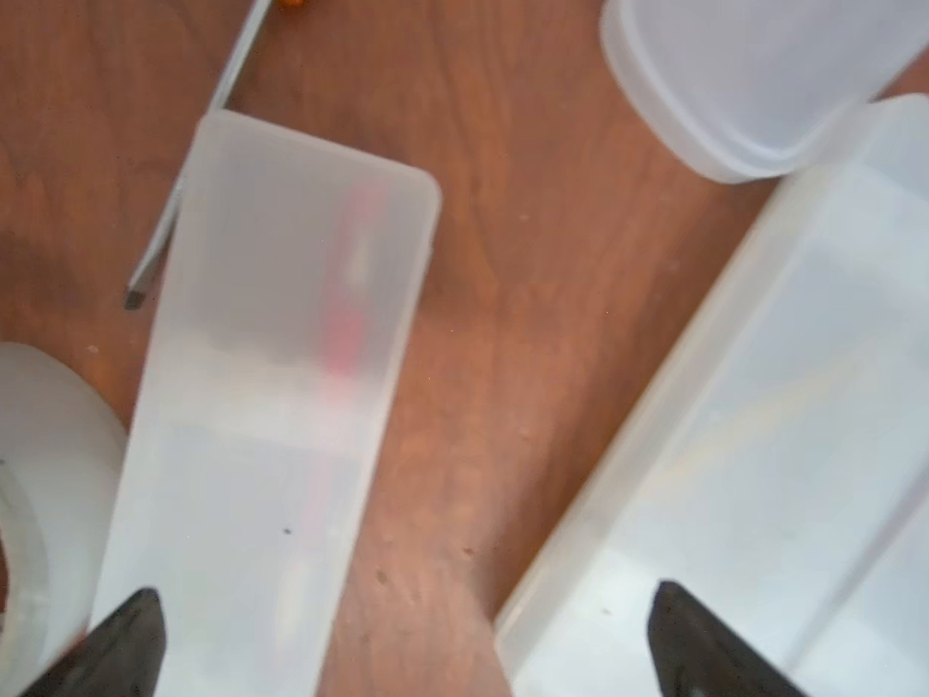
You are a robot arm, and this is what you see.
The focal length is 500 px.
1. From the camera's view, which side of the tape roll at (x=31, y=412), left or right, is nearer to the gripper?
Right.
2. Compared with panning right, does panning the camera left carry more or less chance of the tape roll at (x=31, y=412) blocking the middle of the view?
More.
